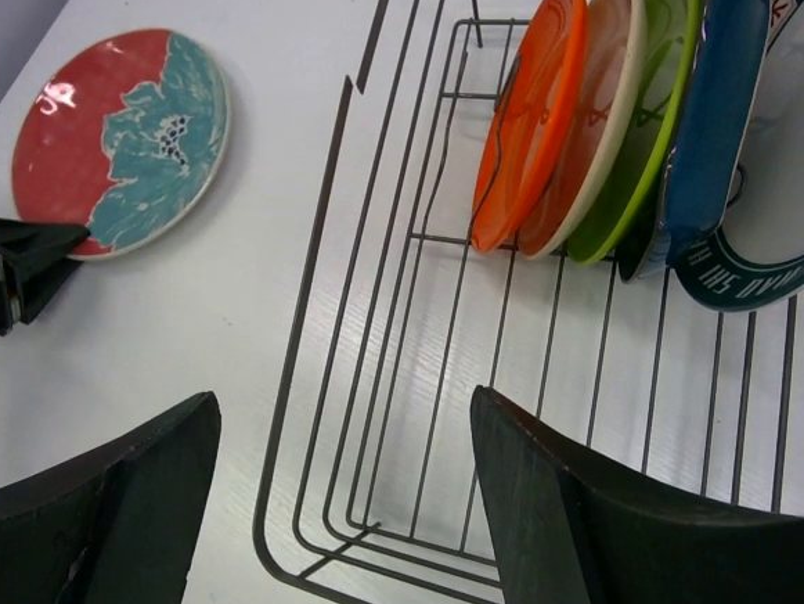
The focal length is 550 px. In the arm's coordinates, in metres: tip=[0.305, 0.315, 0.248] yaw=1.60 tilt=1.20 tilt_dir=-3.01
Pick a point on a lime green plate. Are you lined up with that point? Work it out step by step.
Lime green plate: pixel (627, 194)
Going straight down, the gripper lands at: (443, 462)
Error right in the image ≈ 0.103 m
Error up in the image ≈ 0.105 m
Image right, in the arm's axes = (cos(yaw), sin(yaw)) = (cos(1.60), sin(1.60)) = (-0.029, 1.000)
Image up, in the arm's axes = (-sin(yaw), cos(yaw)) = (-1.000, -0.029)
Move = error right × image right + error up × image up = 0.103 × (-0.029, 1.000) + 0.105 × (-1.000, -0.029) = (-0.108, 0.100) m
Goal = tip + move = (0.305, 0.315) + (-0.108, 0.100) = (0.197, 0.415) m
Length of the move = √((-0.108)² + 0.100²) = 0.147 m
Lined up (within 0.02 m)? 0.147 ≥ 0.02, so no
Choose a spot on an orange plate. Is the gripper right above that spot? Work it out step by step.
Orange plate: pixel (537, 104)
Going straight down, the gripper lands at: (443, 462)
Error right in the image ≈ 0.070 m
Error up in the image ≈ 0.158 m
Image right, in the arm's axes = (cos(yaw), sin(yaw)) = (cos(1.60), sin(1.60)) = (-0.029, 1.000)
Image up, in the arm's axes = (-sin(yaw), cos(yaw)) = (-1.000, -0.029)
Move = error right × image right + error up × image up = 0.070 × (-0.029, 1.000) + 0.158 × (-1.000, -0.029) = (-0.160, 0.065) m
Goal = tip + move = (0.305, 0.315) + (-0.160, 0.065) = (0.145, 0.380) m
Length of the move = √((-0.160)² + 0.065²) = 0.173 m
Lined up (within 0.02 m)? 0.173 ≥ 0.02, so no
